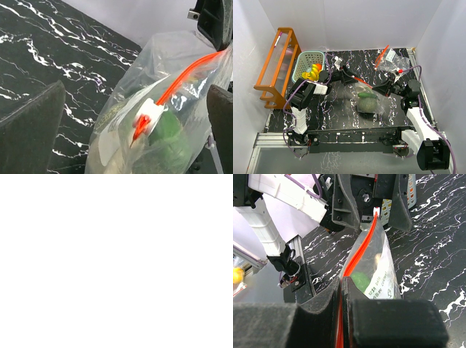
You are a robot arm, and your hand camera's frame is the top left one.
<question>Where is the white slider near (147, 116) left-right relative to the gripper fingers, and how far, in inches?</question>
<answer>right by 0.3 inches</answer>
